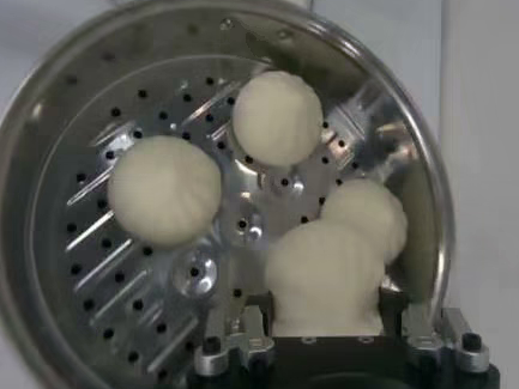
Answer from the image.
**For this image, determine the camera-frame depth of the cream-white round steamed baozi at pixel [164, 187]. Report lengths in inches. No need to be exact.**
The depth is 10 in.

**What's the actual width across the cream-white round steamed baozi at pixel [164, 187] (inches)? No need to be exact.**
Around 3 in, I'd say.

